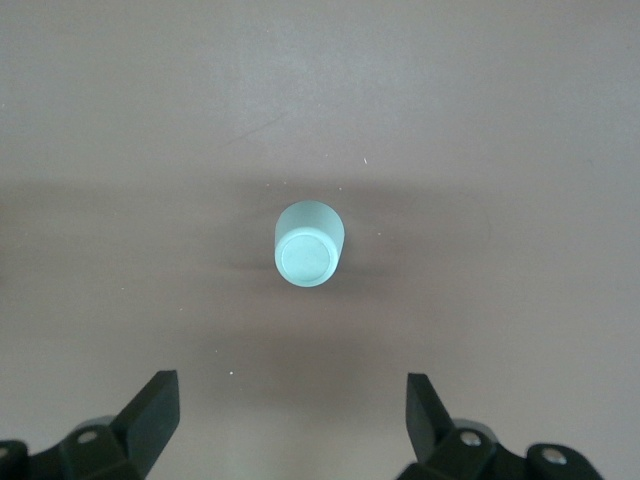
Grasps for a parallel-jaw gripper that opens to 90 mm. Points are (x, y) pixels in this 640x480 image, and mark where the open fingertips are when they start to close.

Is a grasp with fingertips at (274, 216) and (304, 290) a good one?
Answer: Yes

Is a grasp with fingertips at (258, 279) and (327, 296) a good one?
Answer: No

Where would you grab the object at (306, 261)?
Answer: [[267, 237], [349, 248]]

